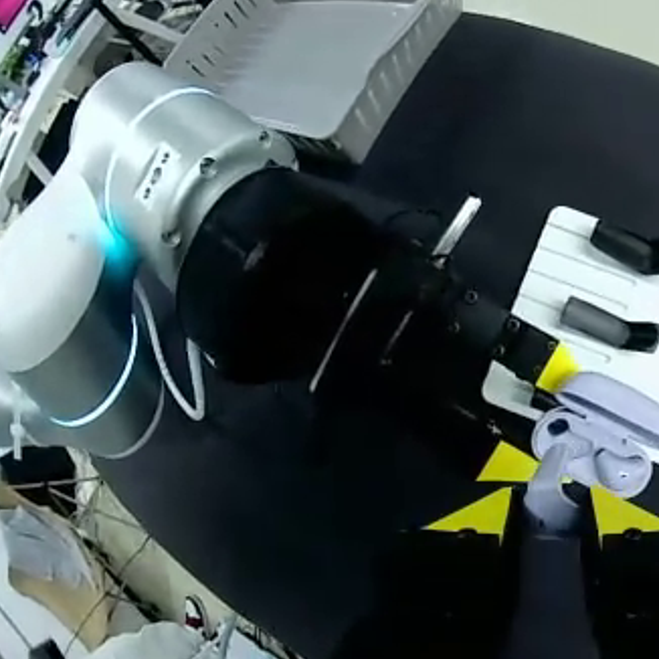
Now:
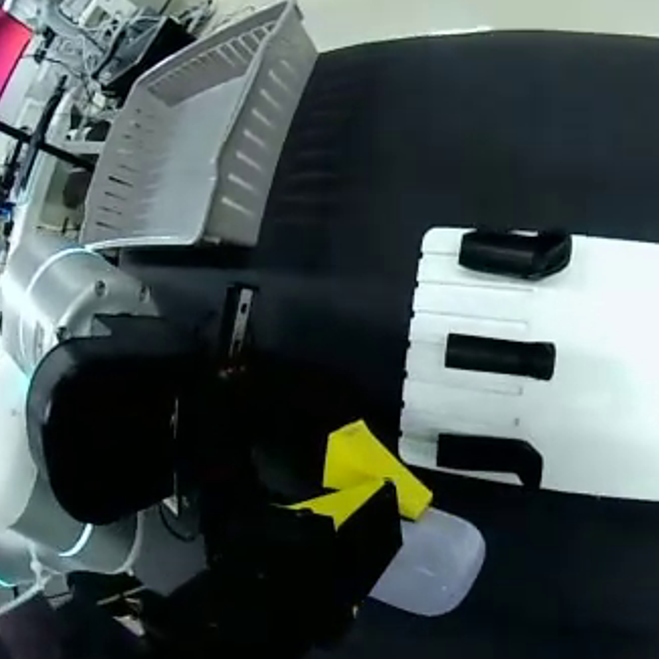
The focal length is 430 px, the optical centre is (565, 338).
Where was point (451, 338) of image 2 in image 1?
[571, 300]
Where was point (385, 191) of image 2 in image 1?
[517, 159]
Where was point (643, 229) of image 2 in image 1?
out of view
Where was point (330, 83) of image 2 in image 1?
[472, 44]
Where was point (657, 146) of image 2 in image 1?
out of view
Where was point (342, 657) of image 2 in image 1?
[340, 592]
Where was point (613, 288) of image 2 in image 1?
out of view
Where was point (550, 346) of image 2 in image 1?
out of view
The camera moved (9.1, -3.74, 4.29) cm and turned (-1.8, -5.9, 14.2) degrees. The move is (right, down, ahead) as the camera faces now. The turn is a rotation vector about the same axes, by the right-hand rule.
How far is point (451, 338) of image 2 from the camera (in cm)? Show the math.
In image 1: (571, 300)
Lens distortion: small
With the camera's turn undone = (571, 300) rotated by (1.8, 5.9, -14.2) degrees = (604, 280)
Shift in x = 604 - 451 = 153 px
Pixels from centre = 604 - 565 = 39 px
Depth = (focal length * move right - pixels from centre * move ahead) / shift = (430 * 9.1 - 39 * 4.29) / 153 = (3913 - 167.31) / 153 = 3745.69 / 153 = 24.5 cm
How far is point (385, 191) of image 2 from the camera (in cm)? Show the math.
In image 1: (517, 159)
Lens distortion: too large to triangulate
Depth: about 28.2 cm
